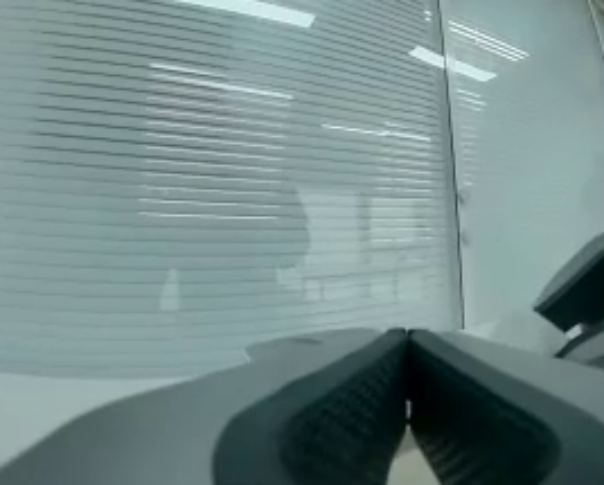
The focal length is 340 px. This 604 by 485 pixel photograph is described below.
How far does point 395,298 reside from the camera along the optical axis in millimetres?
688

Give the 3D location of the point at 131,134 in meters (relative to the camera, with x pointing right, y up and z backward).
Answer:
(-0.291, 0.167, -0.552)

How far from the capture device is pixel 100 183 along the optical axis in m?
0.543

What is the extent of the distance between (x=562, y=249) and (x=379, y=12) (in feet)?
2.841

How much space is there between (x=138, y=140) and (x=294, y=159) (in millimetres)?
271

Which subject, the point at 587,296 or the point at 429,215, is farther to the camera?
the point at 429,215

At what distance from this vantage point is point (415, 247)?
0.699 m

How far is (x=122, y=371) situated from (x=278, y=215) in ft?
1.209

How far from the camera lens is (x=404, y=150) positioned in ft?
2.258

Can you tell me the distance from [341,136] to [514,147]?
0.521m

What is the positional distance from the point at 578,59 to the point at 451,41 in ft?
2.400

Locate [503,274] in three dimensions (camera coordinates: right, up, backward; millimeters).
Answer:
(493, -99, -765)

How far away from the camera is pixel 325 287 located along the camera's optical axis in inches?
25.58

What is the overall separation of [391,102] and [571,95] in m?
0.811

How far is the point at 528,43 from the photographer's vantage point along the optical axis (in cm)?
81.3

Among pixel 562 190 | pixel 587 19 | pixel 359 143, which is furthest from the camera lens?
pixel 587 19

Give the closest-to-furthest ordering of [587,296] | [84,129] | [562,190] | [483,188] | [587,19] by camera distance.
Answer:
[587,296] < [84,129] < [483,188] < [562,190] < [587,19]

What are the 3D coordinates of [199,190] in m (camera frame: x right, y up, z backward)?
(-0.175, 0.083, -0.587)

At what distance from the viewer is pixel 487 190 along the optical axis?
0.747m

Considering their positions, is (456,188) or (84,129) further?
(456,188)

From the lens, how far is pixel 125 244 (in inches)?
22.01

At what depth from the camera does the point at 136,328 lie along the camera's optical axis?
568 millimetres
